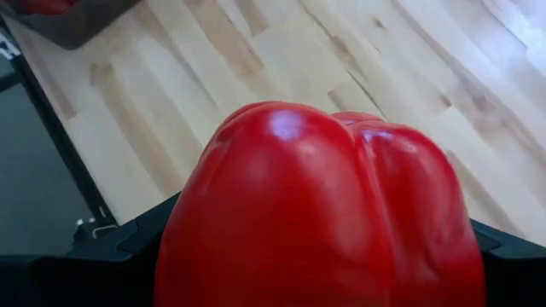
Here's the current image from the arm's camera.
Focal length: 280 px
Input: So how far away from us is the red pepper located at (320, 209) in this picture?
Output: 58mm
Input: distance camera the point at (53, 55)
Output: 399mm
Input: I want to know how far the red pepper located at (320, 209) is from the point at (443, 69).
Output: 421mm
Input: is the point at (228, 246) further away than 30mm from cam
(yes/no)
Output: Yes
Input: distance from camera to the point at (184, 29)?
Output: 403mm
